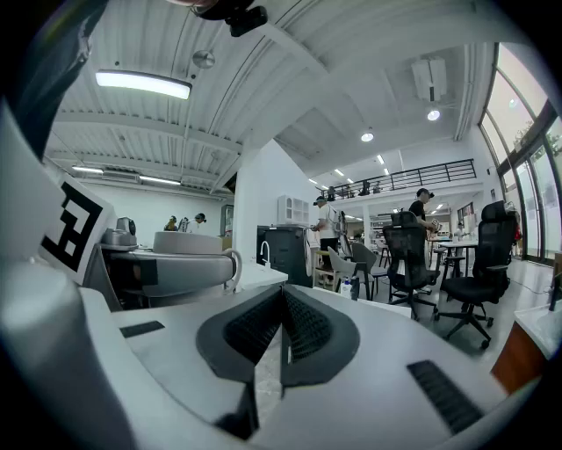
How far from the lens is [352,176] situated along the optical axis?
687.2 cm

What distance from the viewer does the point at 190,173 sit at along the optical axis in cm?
302.3

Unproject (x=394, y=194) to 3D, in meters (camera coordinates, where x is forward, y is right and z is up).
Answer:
(4.502, 4.661, 1.095)

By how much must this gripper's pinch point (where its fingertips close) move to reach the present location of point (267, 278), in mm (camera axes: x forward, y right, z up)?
(1104, -140, -497)

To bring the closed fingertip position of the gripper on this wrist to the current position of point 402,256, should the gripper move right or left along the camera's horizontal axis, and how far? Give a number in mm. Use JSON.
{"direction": "right", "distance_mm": 1279}

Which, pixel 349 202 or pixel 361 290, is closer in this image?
pixel 361 290

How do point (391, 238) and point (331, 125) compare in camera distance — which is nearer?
point (391, 238)

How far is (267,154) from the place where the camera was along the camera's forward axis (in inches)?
129.99

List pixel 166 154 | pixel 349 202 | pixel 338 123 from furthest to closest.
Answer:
pixel 349 202, pixel 338 123, pixel 166 154

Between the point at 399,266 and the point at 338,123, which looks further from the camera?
the point at 338,123

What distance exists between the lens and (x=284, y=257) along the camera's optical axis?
174.7 cm

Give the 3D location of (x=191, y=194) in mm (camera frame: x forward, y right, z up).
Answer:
(3976, -3105, 900)

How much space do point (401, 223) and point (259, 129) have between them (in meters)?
2.200

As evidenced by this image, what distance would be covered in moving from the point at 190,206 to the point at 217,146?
2.921m

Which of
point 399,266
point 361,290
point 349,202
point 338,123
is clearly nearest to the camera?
point 399,266

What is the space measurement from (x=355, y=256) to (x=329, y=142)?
21.134 ft

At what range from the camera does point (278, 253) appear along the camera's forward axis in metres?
1.808

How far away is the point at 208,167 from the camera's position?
121.07 inches

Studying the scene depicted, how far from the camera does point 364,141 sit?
16.536 ft

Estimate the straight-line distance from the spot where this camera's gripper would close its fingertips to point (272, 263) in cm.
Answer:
182.8

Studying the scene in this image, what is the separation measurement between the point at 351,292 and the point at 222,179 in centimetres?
365.7

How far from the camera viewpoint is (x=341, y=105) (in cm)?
377.5

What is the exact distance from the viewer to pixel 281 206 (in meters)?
3.344

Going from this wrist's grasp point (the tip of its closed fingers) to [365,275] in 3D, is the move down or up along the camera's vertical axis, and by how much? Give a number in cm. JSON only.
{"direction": "down", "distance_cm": 51.1}

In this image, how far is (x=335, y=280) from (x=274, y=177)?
279.5cm

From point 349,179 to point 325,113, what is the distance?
13.130 feet

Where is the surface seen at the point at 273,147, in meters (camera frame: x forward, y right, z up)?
(3.481, -0.260, 2.098)
